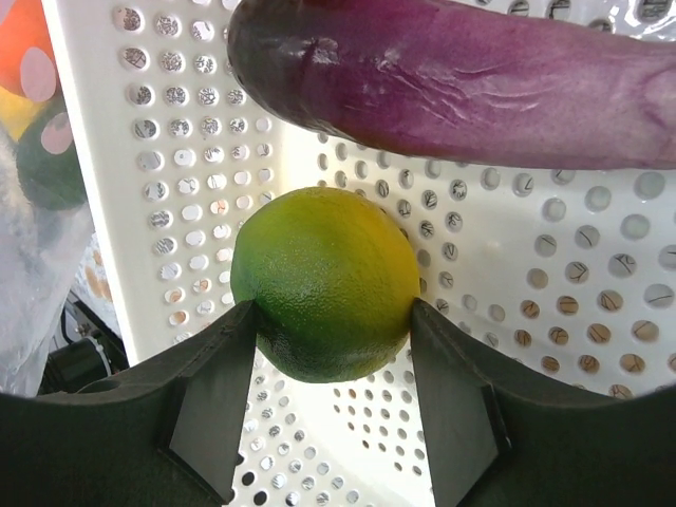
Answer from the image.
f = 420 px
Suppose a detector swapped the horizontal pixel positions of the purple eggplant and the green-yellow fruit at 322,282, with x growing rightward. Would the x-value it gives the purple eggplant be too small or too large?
too small
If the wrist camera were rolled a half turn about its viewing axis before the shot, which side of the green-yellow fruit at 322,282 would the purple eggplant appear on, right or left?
left
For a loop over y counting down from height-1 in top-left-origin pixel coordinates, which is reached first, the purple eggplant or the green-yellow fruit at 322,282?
the green-yellow fruit
